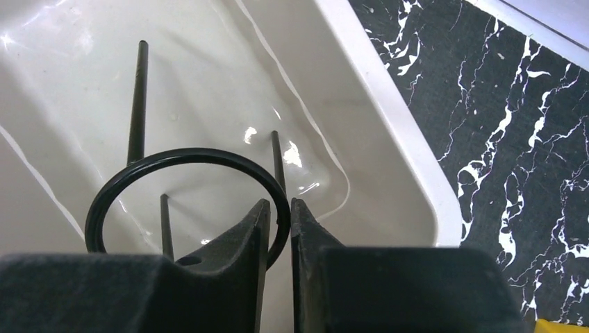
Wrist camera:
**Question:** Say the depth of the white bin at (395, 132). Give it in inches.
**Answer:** 4.6 in

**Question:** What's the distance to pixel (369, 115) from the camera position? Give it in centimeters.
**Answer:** 12.6 cm

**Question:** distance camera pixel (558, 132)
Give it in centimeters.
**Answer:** 27.8 cm

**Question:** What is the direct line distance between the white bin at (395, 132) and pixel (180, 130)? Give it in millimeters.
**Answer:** 186 mm

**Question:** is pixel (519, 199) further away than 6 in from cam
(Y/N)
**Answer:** Y

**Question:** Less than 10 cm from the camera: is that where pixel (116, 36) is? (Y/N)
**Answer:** N

